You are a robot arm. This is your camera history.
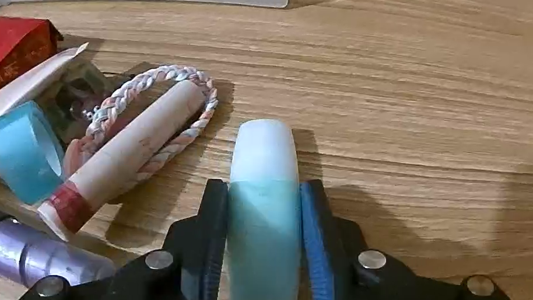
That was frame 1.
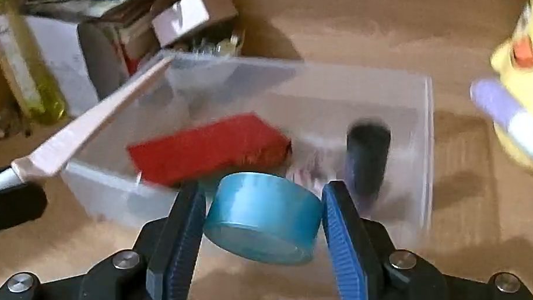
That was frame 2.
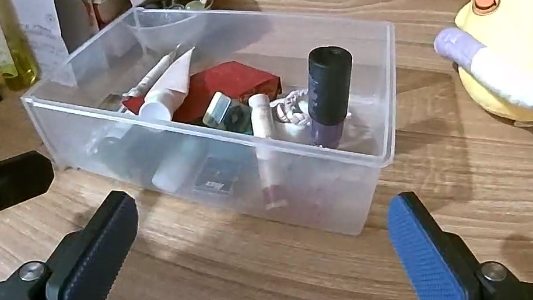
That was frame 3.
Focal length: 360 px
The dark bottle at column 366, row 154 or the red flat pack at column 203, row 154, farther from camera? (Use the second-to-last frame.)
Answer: red flat pack
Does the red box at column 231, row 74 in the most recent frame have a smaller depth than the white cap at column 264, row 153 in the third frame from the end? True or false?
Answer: false
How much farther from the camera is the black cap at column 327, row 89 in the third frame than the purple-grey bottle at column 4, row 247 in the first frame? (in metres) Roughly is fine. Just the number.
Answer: 0.12
